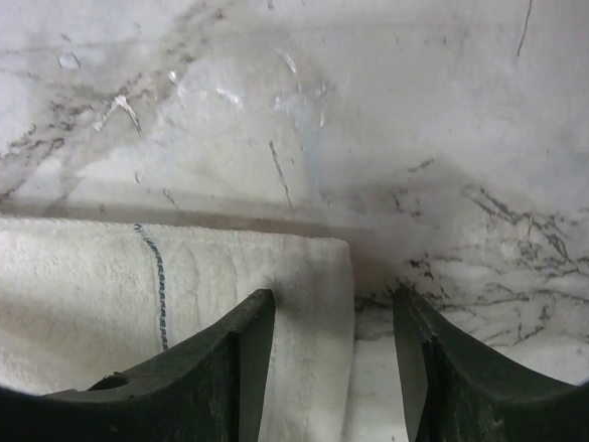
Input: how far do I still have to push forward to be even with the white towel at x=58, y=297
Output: Roughly 5 mm
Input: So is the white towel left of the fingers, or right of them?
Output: Left
